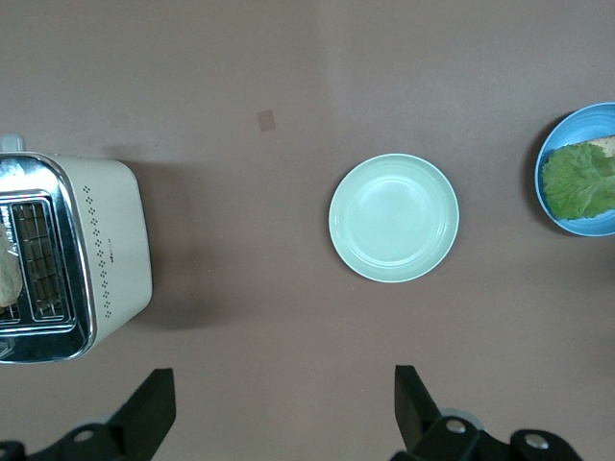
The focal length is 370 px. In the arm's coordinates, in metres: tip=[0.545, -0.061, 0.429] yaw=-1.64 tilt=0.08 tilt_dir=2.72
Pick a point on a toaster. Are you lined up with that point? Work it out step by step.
Toaster: at (75, 269)
Where the gripper would land: (312, 228)
Offset right in the picture ≈ -0.268 m
Offset up in the picture ≈ -0.017 m
Picture right, in the arm's axes = (cos(yaw), sin(yaw)) = (cos(-1.64), sin(-1.64)) = (-0.069, -0.998)
Picture up, in the arm's axes = (-sin(yaw), cos(yaw)) = (0.998, -0.069)
Move = offset right * picture right + offset up * picture up = -0.268 * (-0.069, -0.998) + (-0.017) * (0.998, -0.069) = (0.002, 0.269) m
Goal = tip + move = (0.545, -0.061) + (0.002, 0.269) = (0.547, 0.208) m
Distance to move = sqrt(0.002^2 + 0.269^2) = 0.269 m
Lined up (within 0.02 m)? 0.269 >= 0.02, so no
